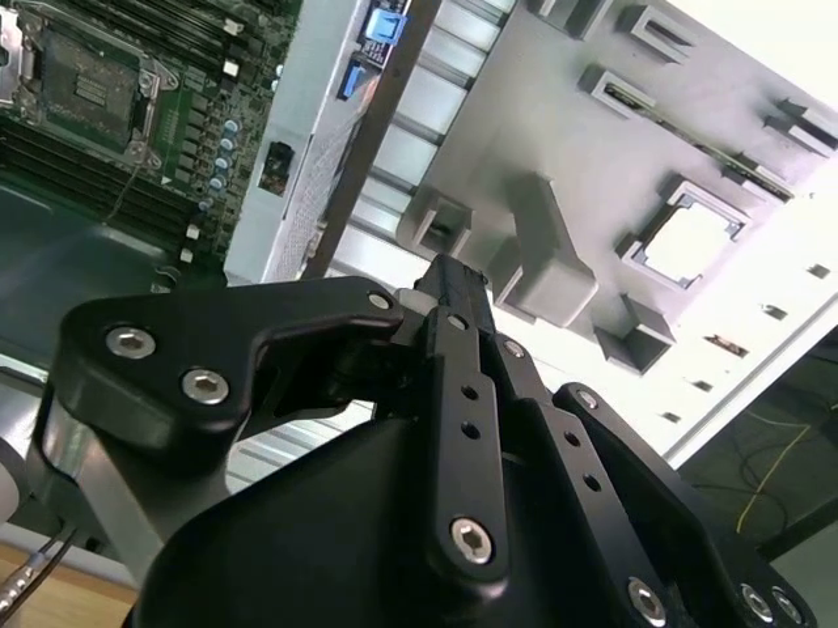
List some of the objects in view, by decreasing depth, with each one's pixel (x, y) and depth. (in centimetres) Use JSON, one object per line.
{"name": "green computer motherboard", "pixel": [147, 119], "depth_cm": 32.9}
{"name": "metal server chassis", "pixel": [475, 493], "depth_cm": 7.0}

